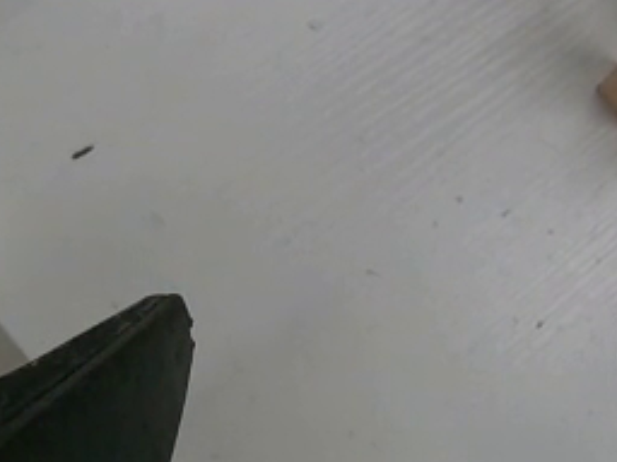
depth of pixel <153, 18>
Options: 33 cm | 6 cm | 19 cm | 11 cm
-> 33 cm
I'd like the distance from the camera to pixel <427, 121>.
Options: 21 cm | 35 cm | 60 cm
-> 35 cm
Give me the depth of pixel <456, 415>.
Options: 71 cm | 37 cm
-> 37 cm
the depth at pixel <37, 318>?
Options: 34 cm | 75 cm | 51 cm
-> 34 cm
